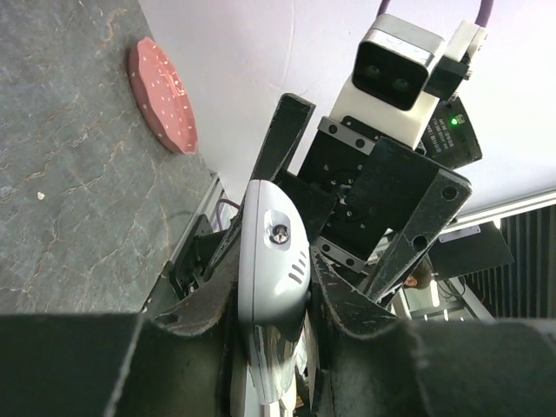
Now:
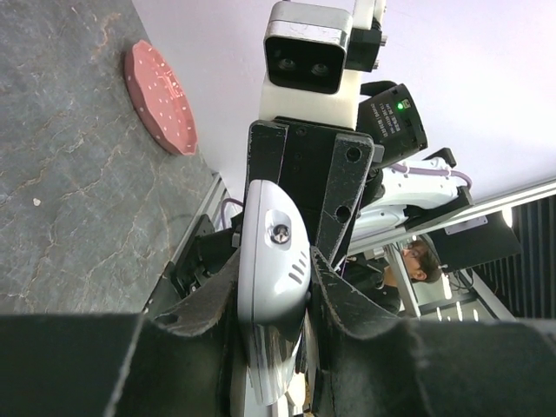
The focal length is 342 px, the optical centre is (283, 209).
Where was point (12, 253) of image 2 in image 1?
[15, 247]
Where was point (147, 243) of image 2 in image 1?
[147, 241]
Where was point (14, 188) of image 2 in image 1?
[18, 181]
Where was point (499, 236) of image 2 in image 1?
[491, 245]
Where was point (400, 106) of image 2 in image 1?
moved
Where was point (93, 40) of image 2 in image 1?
[99, 35]
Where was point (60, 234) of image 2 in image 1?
[63, 230]
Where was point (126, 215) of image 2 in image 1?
[127, 213]
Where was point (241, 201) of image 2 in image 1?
[237, 203]
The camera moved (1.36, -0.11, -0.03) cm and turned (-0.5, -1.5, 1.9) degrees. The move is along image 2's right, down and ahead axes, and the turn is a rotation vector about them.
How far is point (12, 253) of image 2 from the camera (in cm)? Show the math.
Same point in image 1: (15, 247)
Lens distortion: small
With the camera's turn undone = (15, 247) rotated by (0.5, 1.5, -1.9) degrees = (31, 252)
Parallax in x = 31 - 12 = 19 px
Pixels from centre = 31 - 283 = -252 px
Depth = (focal length × move right - pixels from centre × move ahead) / parallax = (342 × 1.36 - (-252) × (-0.03)) / 19 = (465.12 - 7.56) / 19 = 457.56 / 19 = 24.1 cm
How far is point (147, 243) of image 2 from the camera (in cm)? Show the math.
Same point in image 1: (147, 241)
Lens distortion: small
With the camera's turn undone = (147, 241) rotated by (0.5, 1.5, -1.9) degrees = (158, 242)
Parallax in x = 158 - 147 = 11 px
Pixels from centre = 158 - 283 = -125 px
Depth = (focal length × move right - pixels from centre × move ahead) / parallax = (342 × 1.36 - (-125) × (-0.03)) / 11 = (465.12 - 3.75) / 11 = 461.37 / 11 = 41.9 cm
